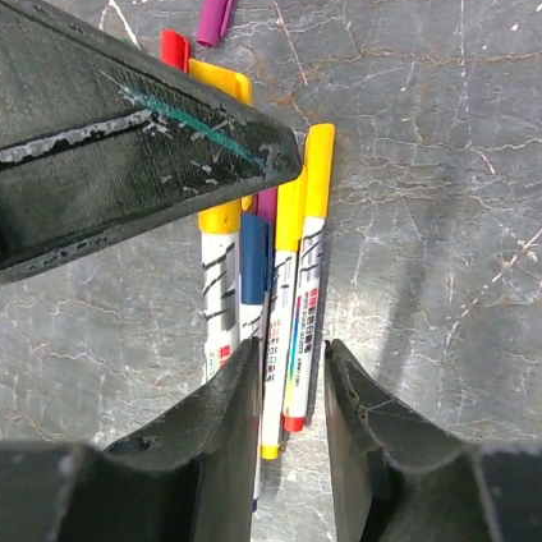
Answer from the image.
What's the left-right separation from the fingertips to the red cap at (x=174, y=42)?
6.1 cm left.
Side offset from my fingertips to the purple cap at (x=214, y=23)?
It comes to 3.9 cm left.
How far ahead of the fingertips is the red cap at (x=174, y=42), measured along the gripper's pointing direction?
Looks like 18.1 cm.
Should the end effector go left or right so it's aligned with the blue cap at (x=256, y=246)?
Left, I think.
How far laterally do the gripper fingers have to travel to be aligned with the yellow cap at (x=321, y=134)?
My estimate is 1.3 cm right.
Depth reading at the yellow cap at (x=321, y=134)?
The camera is 22.1 cm from the yellow cap at (x=321, y=134).
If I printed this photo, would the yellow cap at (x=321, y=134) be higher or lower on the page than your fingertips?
The yellow cap at (x=321, y=134) is higher in the photo.
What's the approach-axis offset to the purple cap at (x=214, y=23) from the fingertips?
Roughly 18.1 cm.
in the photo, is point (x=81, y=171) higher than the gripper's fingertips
Yes.
